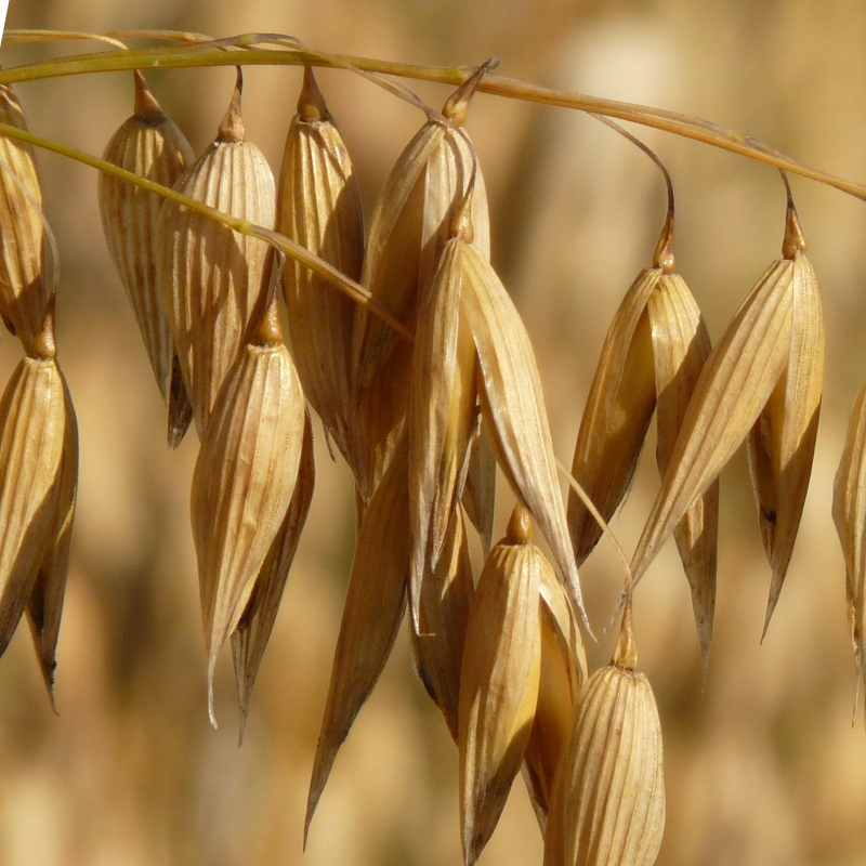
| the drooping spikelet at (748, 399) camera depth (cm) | 7.1 |
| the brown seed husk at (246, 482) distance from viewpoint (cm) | 6.8 |
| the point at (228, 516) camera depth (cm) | 6.8 |
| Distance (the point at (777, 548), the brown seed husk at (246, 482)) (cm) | 3.0 |
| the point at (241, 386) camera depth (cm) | 6.8 |
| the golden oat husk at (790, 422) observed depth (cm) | 7.3 |
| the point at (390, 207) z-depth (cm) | 6.9 |
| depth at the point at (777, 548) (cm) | 7.5 |
